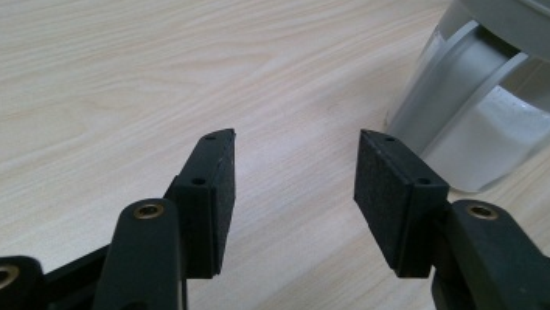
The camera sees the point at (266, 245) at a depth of 157 millimeters.
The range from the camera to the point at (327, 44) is 251 millimeters.
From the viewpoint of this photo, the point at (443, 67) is 123 millimeters away.
